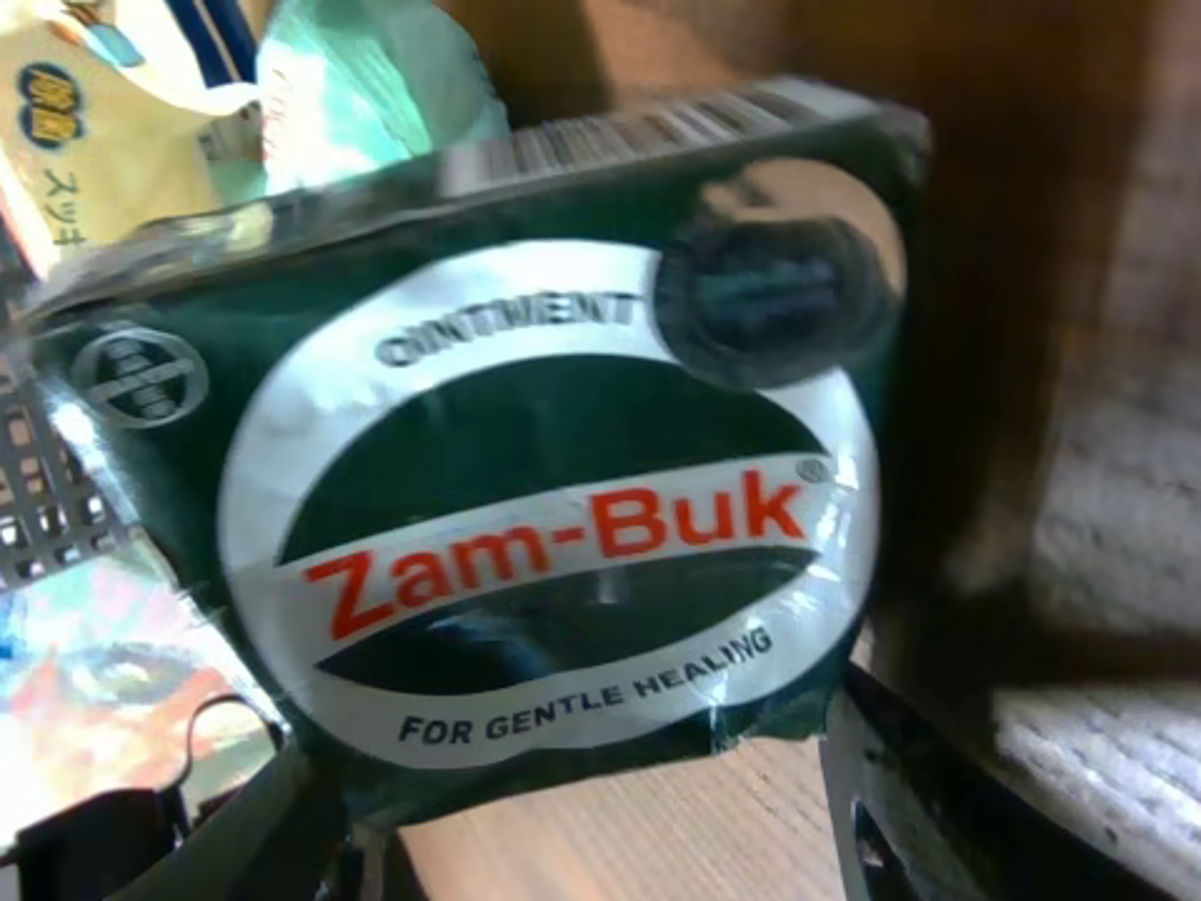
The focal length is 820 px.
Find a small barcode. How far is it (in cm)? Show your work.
Location: (769, 108)
Edges: (444, 170), (850, 92)
Size in the image = √((850 − 444)² + (170 − 92)²) = 413 px
Actual size ≈ 3.3 cm
Distance from the camera = focal length × actual size / size in the image = 820 × 3.3 / 413 = 6.6 cm
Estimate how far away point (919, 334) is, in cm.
7.7
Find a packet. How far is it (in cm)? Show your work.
Location: (461, 391)
Edges: (155, 544), (884, 385)
Size in the image = √((884 − 155)² + (544 − 385)²) = 746 px
Actual size ≈ 5.9 cm
Distance from the camera = focal length × actual size / size in the image = 820 × 5.9 / 746 = 6.5 cm
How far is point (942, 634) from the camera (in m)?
0.084
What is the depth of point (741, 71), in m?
0.087
